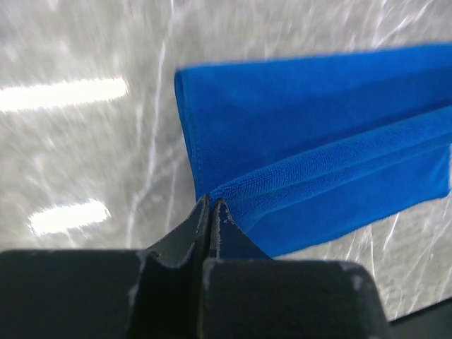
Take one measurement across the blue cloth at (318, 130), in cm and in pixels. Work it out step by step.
Actual span ≈ 18.1 cm
Edges: (312, 57), (329, 239)
Apparent span = √((329 − 312)² + (239 − 57)²) = 183 px
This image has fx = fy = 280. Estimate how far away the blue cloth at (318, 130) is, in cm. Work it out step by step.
Depth = focal length × actual span ÷ apparent span = 280 × 18.1 ÷ 183 = 27.7 cm
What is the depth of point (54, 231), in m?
0.212
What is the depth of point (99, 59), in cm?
19.9
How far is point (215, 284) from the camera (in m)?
0.032
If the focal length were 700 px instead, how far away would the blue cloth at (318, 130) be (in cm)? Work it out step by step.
Depth = focal length × actual span ÷ apparent span = 700 × 18.1 ÷ 183 = 69.2 cm
